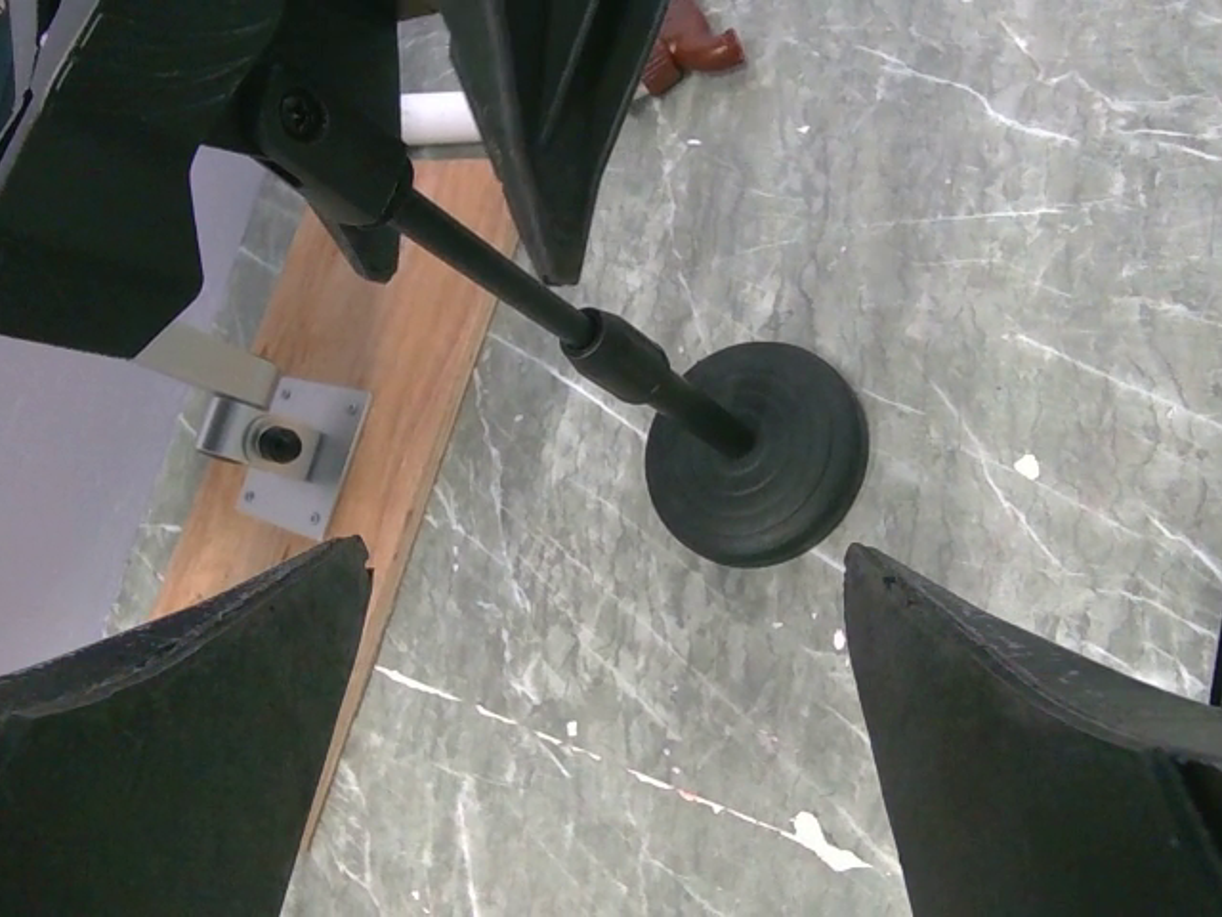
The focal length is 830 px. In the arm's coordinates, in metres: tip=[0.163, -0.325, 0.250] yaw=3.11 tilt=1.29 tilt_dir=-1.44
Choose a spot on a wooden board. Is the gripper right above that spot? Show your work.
Wooden board: at (386, 339)
Going straight down, the gripper lands at: (896, 685)
Offset right in the picture ≈ -0.302 m
Offset up in the picture ≈ 0.233 m
Picture right, in the arm's axes = (cos(yaw), sin(yaw)) = (cos(3.11), sin(3.11)) = (-1.000, 0.032)
Picture up, in the arm's axes = (-sin(yaw), cos(yaw)) = (-0.032, -1.000)
Move = offset right × picture right + offset up × picture up = -0.302 × (-1.000, 0.032) + 0.233 × (-0.032, -1.000) = (0.295, -0.243) m
Target = tip + move = (0.163, -0.325) + (0.295, -0.243) = (0.458, -0.568) m
Distance to move = √(0.295² + (-0.243)²) = 0.382 m
Lined up (within 0.02 m)? 0.382 ≥ 0.02, so no
